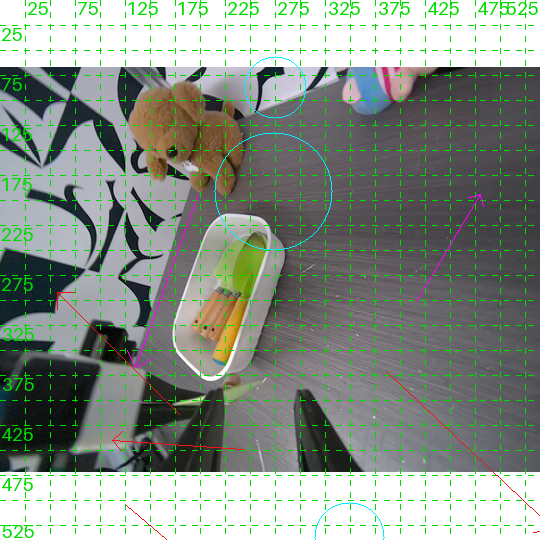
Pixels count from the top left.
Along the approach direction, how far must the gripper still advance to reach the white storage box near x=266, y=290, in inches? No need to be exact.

9

